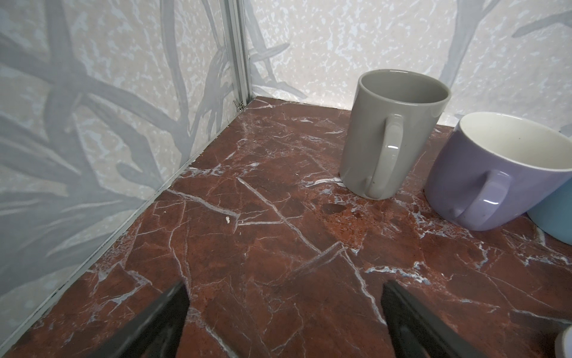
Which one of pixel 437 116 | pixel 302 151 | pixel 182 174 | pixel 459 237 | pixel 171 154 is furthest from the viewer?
pixel 171 154

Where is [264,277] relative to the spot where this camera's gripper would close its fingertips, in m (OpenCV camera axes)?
(-0.018, 0.033, 0.088)

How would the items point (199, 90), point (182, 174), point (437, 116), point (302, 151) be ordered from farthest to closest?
point (199, 90) > point (302, 151) > point (182, 174) > point (437, 116)

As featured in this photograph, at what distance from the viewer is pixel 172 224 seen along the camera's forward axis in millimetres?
221

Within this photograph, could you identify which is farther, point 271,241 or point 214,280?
point 271,241

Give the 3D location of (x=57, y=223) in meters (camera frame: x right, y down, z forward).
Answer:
(-0.241, 0.045, 0.212)

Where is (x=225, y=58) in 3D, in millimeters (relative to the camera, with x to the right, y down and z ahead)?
(-122, -227, 407)

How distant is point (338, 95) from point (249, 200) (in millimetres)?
306

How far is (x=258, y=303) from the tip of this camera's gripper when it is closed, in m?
0.090

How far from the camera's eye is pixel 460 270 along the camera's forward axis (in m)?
0.185

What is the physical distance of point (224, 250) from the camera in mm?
200

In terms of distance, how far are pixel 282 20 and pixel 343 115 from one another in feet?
0.661

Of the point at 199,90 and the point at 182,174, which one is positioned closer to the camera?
the point at 182,174

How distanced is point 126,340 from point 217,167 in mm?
234

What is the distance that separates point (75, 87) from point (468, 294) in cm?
41.4

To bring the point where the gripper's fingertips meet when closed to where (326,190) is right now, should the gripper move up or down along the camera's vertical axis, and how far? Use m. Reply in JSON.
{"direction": "up", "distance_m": 0.037}

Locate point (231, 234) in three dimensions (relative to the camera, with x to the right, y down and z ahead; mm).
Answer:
(-57, 55, 213)

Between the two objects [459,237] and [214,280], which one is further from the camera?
[459,237]

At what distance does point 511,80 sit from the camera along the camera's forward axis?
0.324m

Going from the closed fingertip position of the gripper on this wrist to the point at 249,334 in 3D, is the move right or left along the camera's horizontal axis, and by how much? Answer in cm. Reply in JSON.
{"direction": "left", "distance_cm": 2.7}

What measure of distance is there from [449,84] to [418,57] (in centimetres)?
7.3

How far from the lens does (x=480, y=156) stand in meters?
0.168

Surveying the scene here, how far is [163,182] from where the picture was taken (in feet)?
1.080

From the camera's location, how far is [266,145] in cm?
31.8

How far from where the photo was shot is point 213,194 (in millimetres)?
250

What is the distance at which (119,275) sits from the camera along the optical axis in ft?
0.605

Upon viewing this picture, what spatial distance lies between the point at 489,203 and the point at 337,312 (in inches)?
5.61
